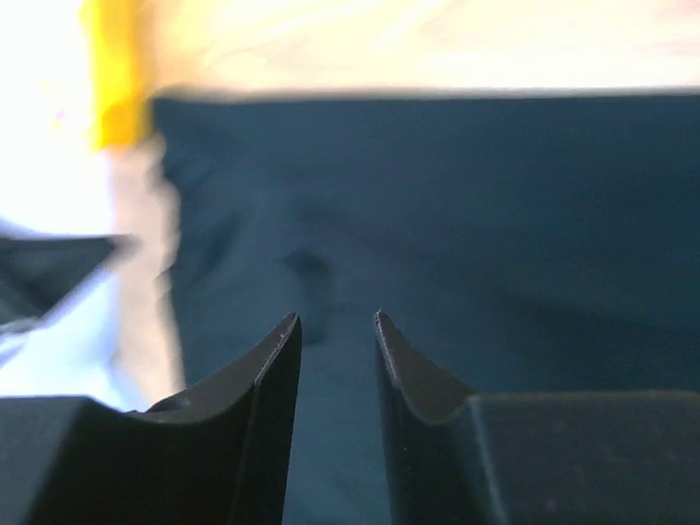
**Camera distance of the cloth seen at (493, 220)?**
Approximately 7.7 in

**closest to cam between the point at (96, 160) and the point at (221, 131)?**
The point at (221, 131)

**Need to know the nearer one: the point at (432, 131) or the point at (660, 345).**
The point at (660, 345)

**Where along the depth axis is the point at (473, 196), counting from the camera?**
Approximately 7.9 in

**what is distance of the point at (203, 19) to the camera**
Approximately 14.2 in

**Estimate the distance between the camera and the point at (34, 290).**
Approximately 13.0 in

